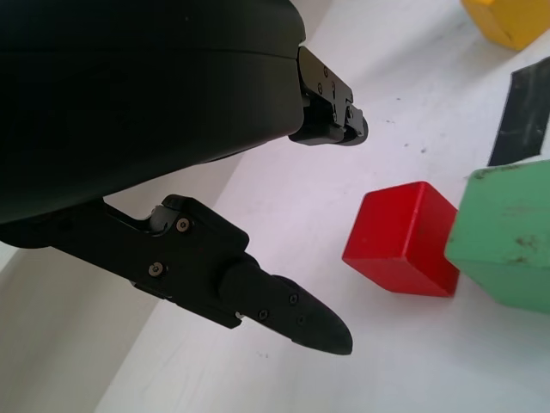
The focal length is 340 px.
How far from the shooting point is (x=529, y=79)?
221 millimetres

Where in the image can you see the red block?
[405, 239]

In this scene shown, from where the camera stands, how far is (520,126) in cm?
20.9
